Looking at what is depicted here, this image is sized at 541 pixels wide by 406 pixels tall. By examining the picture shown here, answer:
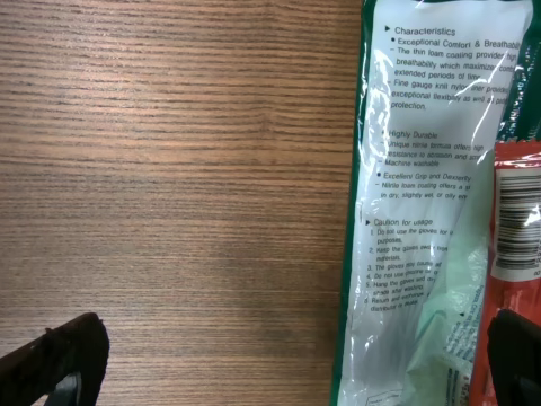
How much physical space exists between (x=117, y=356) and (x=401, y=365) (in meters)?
0.126

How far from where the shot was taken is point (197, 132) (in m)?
0.144

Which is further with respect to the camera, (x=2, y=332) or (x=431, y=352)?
(x=2, y=332)

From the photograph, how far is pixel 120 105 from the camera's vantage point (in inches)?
5.61

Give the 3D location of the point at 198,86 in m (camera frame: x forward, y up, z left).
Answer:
(0.139, 0.044, 0.026)

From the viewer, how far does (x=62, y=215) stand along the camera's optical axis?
15.4 cm

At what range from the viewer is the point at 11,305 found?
0.166 meters

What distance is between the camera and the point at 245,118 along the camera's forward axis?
0.141 meters

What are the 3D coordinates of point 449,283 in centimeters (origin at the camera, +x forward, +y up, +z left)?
(12.7, -2.9, -6.5)

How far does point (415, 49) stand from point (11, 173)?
0.520 feet

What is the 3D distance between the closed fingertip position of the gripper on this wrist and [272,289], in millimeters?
65

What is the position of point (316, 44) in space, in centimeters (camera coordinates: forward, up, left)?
(13.4, 5.8, -1.7)

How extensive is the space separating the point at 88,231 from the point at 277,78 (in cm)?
9.9

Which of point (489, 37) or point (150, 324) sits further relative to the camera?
point (150, 324)

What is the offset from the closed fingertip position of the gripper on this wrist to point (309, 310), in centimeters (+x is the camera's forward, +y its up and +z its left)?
(6.7, -1.4, -1.1)

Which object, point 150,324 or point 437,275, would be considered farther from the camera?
point 150,324

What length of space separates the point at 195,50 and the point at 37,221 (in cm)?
9.4

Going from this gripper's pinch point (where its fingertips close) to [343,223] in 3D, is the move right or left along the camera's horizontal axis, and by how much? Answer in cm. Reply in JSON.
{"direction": "right", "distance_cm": 2.4}

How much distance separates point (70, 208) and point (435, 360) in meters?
0.157

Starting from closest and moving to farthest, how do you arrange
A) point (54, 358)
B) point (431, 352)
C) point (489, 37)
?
point (54, 358) → point (489, 37) → point (431, 352)

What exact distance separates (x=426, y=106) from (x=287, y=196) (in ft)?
0.203

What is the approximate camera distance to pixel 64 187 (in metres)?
0.151

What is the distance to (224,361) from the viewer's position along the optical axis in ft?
0.557

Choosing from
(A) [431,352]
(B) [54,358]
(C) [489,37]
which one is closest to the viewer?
(B) [54,358]

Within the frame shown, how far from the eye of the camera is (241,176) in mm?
147

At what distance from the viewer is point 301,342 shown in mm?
166

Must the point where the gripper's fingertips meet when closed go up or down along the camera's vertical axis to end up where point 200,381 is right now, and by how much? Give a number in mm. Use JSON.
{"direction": "down", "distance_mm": 50}
